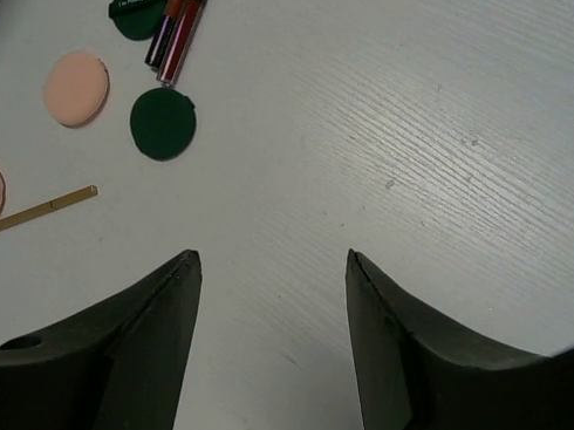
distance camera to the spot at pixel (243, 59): 13 inches
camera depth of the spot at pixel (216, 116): 13 inches
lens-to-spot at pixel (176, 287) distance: 5 inches
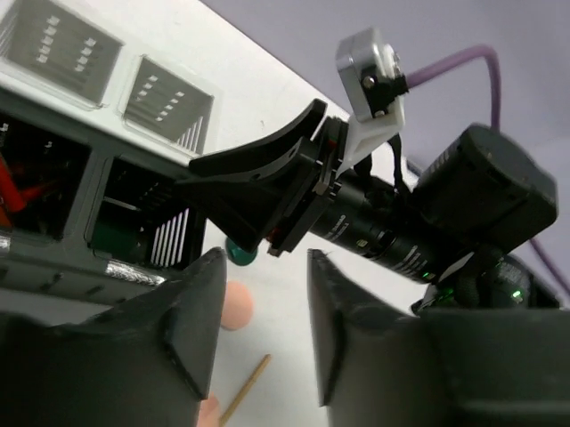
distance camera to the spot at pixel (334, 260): 24 inches
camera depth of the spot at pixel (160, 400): 3 inches
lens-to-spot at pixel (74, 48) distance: 12 inches
